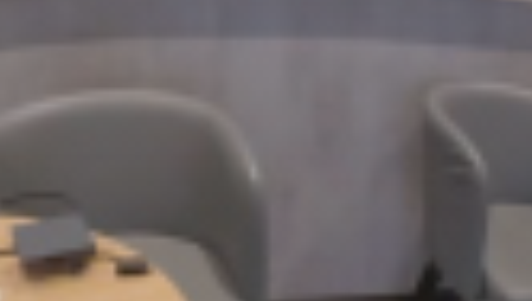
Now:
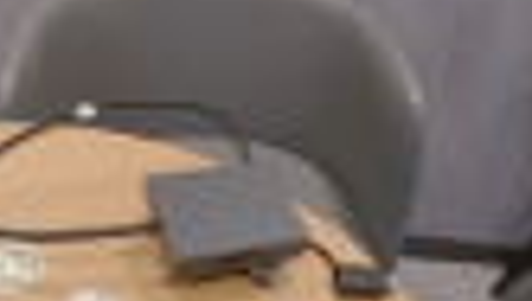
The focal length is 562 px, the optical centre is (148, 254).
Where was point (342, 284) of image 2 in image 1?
[119, 269]
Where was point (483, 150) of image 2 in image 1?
[363, 212]
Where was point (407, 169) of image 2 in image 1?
[256, 230]
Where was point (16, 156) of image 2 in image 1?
out of view
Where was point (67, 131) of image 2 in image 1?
out of view
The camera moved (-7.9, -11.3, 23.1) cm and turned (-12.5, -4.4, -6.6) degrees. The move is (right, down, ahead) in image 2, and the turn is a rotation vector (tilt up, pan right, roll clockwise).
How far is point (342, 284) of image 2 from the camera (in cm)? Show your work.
Same point in image 1: (119, 269)
Lens distortion: too large to triangulate
Depth ≈ 27.0 cm
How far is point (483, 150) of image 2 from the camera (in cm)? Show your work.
Same point in image 1: (363, 212)
Lens distortion: too large to triangulate
Depth ≈ 127.4 cm
